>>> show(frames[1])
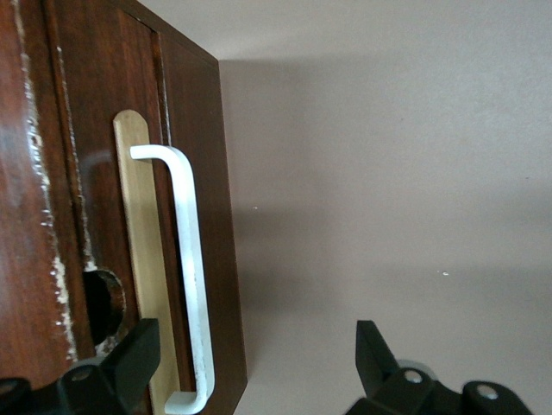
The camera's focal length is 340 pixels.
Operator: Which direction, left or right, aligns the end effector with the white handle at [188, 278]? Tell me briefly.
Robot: Hmm, left.
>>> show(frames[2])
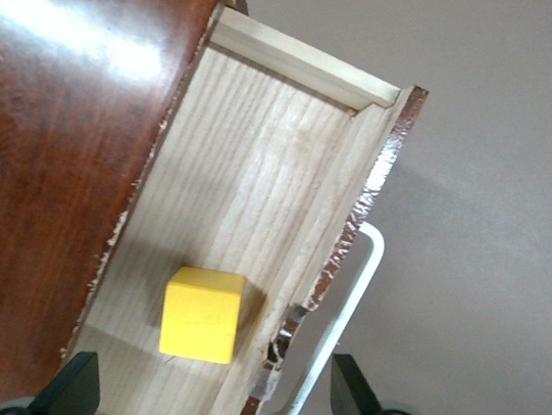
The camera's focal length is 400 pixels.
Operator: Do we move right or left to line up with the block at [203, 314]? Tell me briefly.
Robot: I'm going with left.
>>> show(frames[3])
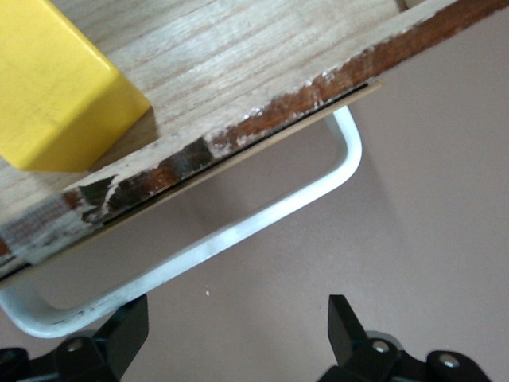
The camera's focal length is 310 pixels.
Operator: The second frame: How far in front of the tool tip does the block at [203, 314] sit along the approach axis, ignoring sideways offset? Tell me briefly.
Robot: 0.093 m or so.
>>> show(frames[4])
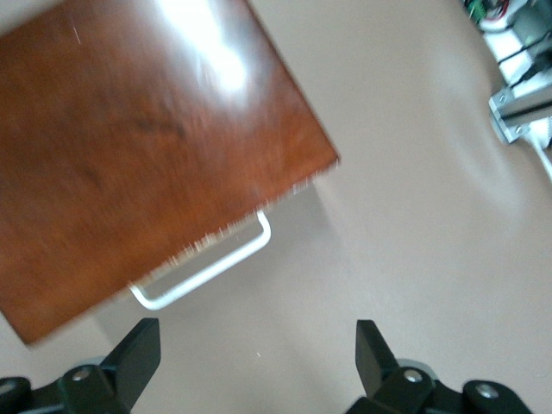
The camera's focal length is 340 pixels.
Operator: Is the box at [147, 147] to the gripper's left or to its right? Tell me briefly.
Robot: Left!
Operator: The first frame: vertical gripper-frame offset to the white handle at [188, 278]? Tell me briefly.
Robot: Looks like 0.021 m up.
